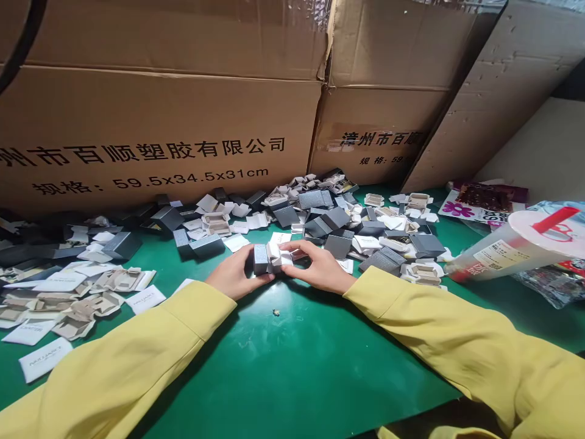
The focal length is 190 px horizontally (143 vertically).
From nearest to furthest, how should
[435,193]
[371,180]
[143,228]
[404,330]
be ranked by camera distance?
[404,330]
[143,228]
[371,180]
[435,193]

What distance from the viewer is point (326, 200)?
16.33 inches

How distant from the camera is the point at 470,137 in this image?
1.620 ft

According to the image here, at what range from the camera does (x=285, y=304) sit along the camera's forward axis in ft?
0.994

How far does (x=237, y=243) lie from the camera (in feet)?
1.293

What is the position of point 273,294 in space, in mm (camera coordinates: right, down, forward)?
(-32, 164, 319)

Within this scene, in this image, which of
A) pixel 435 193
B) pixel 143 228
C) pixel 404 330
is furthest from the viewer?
pixel 435 193

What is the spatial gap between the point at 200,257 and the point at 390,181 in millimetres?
552

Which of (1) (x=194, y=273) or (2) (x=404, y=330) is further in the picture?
(1) (x=194, y=273)

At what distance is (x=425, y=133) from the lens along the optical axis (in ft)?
1.541

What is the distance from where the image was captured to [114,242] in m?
0.329

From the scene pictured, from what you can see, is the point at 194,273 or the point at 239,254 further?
the point at 194,273

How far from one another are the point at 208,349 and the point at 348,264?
0.871 feet

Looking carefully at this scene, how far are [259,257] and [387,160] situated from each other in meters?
0.483

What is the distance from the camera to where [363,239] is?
1.188ft

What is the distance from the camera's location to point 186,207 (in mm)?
447

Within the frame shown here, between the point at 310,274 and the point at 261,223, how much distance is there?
0.626 feet

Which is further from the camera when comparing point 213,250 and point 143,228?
point 143,228

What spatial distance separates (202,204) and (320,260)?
30.6 cm

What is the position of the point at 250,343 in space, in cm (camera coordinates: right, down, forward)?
(-5.6, 22.0, 25.9)

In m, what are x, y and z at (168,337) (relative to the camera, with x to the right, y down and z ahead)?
(-0.135, 0.169, 0.212)

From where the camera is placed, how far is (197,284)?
0.931 ft

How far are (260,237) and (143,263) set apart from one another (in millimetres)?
215
